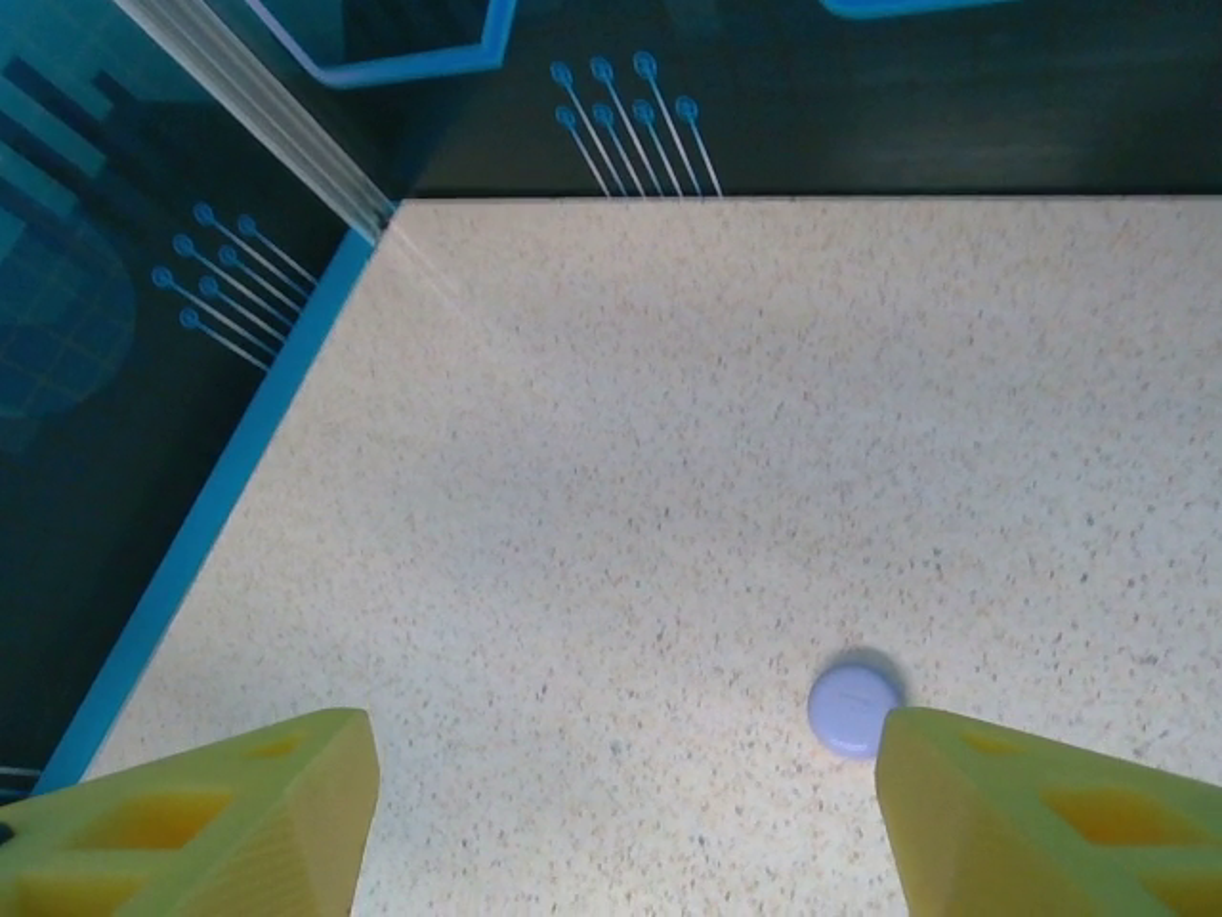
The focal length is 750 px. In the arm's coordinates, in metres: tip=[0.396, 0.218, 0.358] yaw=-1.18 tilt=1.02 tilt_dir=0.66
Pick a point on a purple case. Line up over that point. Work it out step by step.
Purple case: at (850, 707)
Going straight down, the gripper lands at: (903, 844)
Error right in the picture ~ -0.014 m
Error up in the picture ~ 0.064 m
Picture right, in the arm's axes = (cos(yaw), sin(yaw)) = (cos(-1.18), sin(-1.18)) = (0.381, -0.925)
Picture up, in the arm's axes = (-sin(yaw), cos(yaw)) = (0.925, 0.381)
Move = error right * picture right + error up * picture up = -0.014 * (0.381, -0.925) + 0.064 * (0.925, 0.381) = (0.054, 0.037) m
Goal = tip + move = (0.396, 0.218) + (0.054, 0.037) = (0.450, 0.255) m
Distance to move = sqrt(0.054**2 + 0.037**2) = 0.065 m
Lined up before moving (within 0.02 m)? 0.065 >= 0.02, so no
